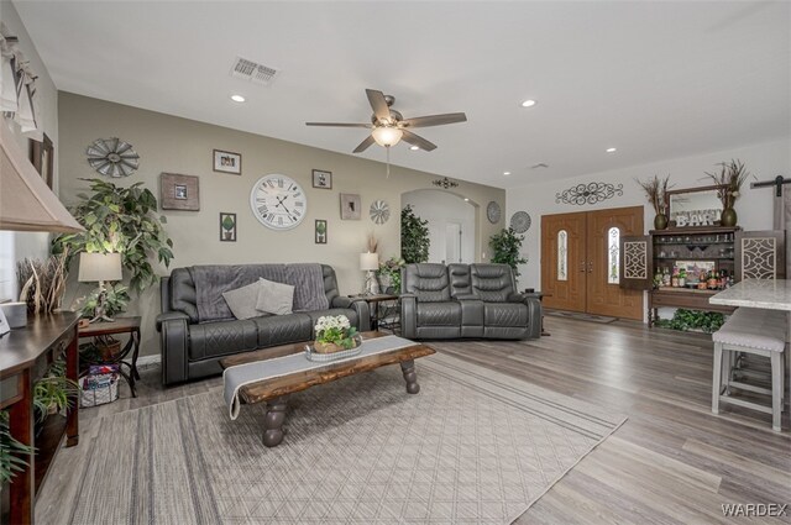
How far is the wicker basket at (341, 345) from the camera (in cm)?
238.8
